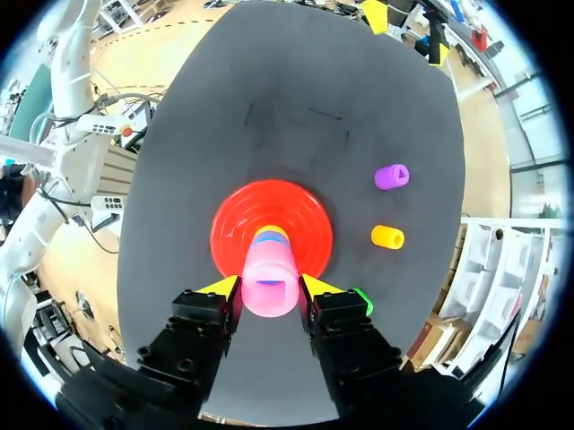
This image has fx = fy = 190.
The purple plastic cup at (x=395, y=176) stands 5 centimetres high.
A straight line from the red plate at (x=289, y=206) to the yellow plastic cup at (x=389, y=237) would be 15 centimetres long.
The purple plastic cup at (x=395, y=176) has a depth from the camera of 23 centimetres.
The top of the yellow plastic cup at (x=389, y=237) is 5 centimetres above the work surface.
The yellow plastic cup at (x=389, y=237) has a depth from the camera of 23 centimetres.
